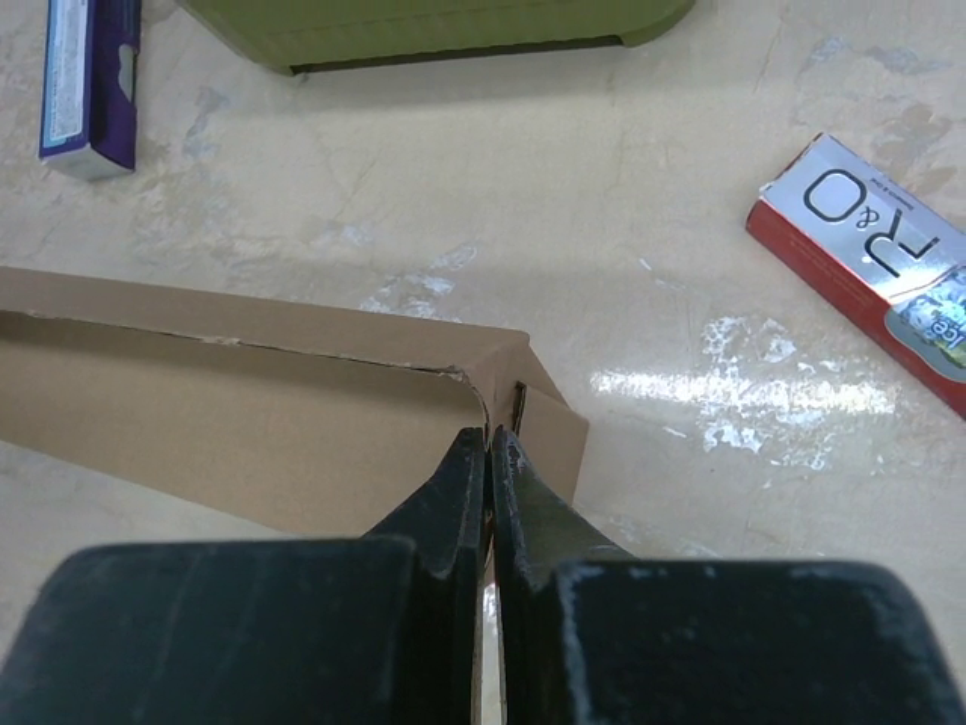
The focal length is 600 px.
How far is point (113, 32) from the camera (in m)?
0.451
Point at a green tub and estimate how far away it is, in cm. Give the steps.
Position in the image: (283, 33)
Edges: (219, 36), (655, 36)
Size in the image = 655 - 219 = 436 px
True size ≈ 27.8 cm
Depth = focal length · true size / size in the image = 600 · 27.8 / 436 = 38.3 cm
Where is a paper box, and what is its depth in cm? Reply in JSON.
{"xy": [873, 249], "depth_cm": 28.0}
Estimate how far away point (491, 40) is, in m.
0.363
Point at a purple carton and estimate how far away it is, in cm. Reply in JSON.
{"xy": [88, 124], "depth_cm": 42.3}
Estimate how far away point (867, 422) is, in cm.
30.8
